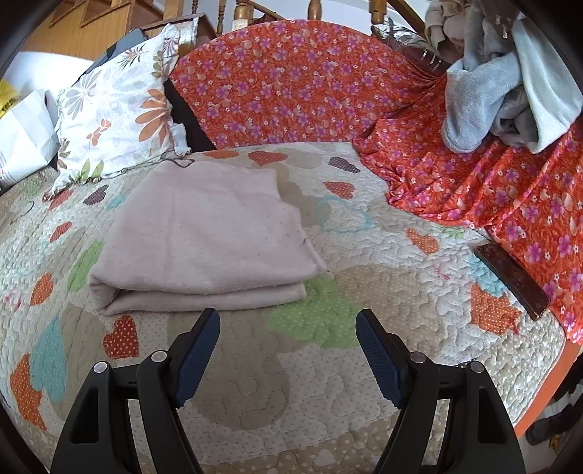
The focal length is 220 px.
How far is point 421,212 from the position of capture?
1.066 ft

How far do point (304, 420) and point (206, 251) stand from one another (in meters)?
0.150

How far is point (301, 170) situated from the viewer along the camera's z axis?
409 mm

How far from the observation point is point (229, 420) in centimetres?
11.4

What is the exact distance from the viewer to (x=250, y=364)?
0.481 feet

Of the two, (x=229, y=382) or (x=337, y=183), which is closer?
(x=229, y=382)

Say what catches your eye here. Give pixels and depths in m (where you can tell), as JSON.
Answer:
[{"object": "pale pink cloth", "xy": [208, 237], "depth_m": 0.189}, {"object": "dark phone", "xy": [512, 281]}, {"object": "heart-patterned quilt", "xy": [328, 365], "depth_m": 0.150}]

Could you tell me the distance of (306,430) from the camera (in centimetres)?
11.3

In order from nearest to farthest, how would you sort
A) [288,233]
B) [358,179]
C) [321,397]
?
[321,397], [288,233], [358,179]

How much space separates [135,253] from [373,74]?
652 millimetres

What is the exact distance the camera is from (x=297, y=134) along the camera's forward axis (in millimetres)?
559

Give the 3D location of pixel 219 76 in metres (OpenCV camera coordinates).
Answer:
(-0.171, -0.440, 0.415)

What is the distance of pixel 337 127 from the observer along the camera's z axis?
0.557 m

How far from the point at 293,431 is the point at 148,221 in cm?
22.0

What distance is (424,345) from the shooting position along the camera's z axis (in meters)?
0.157

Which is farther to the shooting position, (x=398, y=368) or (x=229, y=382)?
(x=229, y=382)

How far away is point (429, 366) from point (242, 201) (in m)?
0.225

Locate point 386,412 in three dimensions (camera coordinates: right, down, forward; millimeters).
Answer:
(71, 116, 118)
